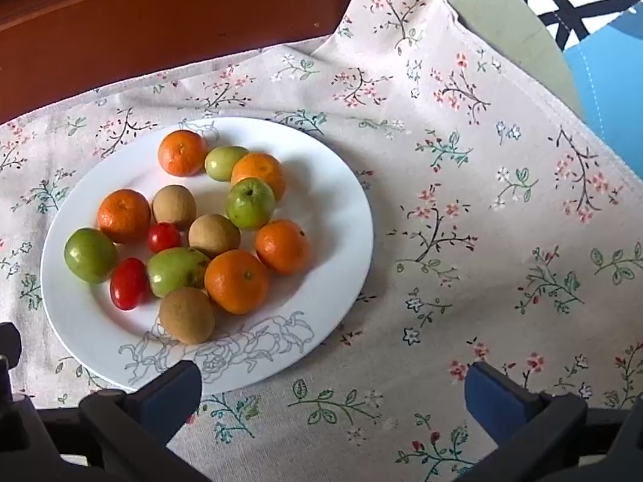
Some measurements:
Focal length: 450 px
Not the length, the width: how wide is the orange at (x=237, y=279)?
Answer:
Probably around 3cm.
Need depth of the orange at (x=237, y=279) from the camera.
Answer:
21cm, roughly.
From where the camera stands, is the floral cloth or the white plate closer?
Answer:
Looks like the white plate.
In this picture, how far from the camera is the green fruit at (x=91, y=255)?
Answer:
22cm from the camera.
